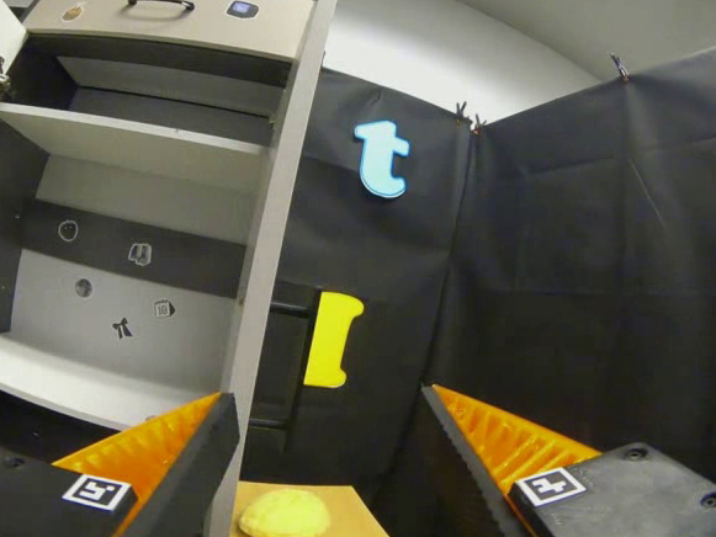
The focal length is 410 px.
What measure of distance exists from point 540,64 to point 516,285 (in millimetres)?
2161

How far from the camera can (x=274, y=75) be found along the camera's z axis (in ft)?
1.82

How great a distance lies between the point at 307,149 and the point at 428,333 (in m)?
0.76

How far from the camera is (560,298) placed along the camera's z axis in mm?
924

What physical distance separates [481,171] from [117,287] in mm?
1195

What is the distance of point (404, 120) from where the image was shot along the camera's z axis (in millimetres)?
1289

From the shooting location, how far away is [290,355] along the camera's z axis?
1073 millimetres

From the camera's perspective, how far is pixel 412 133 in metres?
1.29

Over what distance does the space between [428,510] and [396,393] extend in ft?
1.57

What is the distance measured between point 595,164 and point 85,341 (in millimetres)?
1325

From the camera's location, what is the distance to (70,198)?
2.165ft

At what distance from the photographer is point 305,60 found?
0.788 ft

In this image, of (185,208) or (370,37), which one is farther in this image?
(370,37)

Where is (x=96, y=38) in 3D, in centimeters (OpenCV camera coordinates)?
(-39.5, -38.5, 40.6)

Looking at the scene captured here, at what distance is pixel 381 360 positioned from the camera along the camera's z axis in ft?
3.94

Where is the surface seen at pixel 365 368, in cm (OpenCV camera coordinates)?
(2.7, 34.8, 117.4)

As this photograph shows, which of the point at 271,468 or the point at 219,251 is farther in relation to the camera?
the point at 271,468

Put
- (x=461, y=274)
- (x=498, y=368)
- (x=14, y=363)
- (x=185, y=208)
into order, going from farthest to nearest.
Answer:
(x=461, y=274)
(x=498, y=368)
(x=185, y=208)
(x=14, y=363)

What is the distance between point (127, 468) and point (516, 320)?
1.07m

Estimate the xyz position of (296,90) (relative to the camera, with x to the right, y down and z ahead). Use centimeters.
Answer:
(-4.0, -13.4, 23.7)

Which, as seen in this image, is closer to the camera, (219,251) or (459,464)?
(459,464)

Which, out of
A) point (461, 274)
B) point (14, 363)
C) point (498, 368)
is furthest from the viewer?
point (461, 274)

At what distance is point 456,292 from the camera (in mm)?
1255
